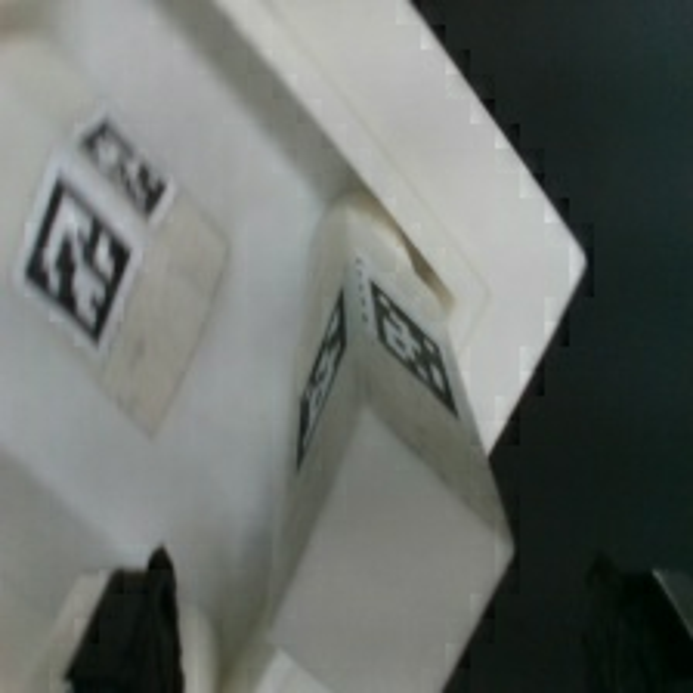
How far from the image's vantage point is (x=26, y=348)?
0.17 metres

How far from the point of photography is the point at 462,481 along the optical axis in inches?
3.31

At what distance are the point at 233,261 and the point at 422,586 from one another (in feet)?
0.34

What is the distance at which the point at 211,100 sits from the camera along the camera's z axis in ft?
0.50

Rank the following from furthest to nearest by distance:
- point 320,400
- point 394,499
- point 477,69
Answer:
point 477,69 → point 320,400 → point 394,499

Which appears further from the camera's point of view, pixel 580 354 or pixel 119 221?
pixel 580 354

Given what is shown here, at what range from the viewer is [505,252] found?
141 mm

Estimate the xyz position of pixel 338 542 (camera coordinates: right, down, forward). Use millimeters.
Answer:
(-2, 19, 81)

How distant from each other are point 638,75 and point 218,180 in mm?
139

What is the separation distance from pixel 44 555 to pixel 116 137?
0.10m

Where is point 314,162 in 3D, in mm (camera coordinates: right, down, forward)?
(-12, -33, 160)

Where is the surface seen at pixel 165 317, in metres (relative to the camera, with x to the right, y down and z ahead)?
(-0.052, -0.004, 0.137)

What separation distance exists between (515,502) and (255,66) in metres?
0.13

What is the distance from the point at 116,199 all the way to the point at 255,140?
0.143 feet

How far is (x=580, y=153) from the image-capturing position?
6.50 inches

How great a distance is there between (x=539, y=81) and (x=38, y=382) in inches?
7.05

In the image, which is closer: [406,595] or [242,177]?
[406,595]

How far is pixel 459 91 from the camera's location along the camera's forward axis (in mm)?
130

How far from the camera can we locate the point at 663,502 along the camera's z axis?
0.20 m

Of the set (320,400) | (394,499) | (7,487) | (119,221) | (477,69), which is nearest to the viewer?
(394,499)

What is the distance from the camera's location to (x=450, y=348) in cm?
12.5

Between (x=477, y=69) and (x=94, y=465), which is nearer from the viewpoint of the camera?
(x=477, y=69)

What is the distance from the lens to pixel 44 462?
0.583 feet
